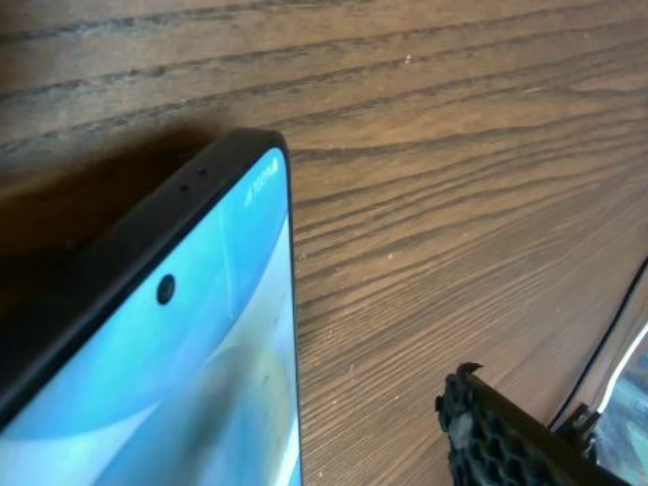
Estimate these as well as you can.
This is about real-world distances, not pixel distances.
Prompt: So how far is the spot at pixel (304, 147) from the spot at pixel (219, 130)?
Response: 0.022m

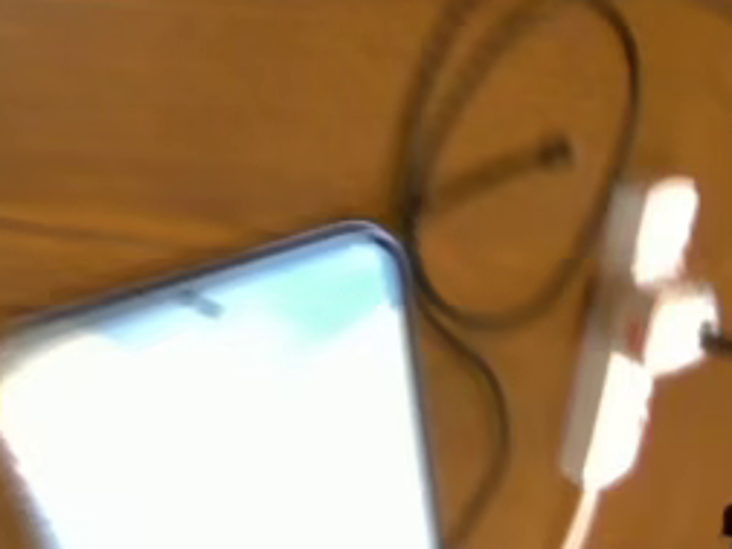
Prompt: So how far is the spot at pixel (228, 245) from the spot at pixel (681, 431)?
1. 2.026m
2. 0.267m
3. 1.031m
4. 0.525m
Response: 4

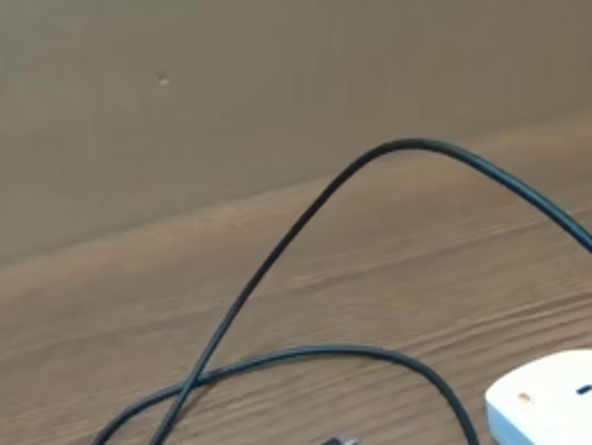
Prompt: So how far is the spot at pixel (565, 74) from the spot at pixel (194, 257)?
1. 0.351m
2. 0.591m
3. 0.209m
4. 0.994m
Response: 1

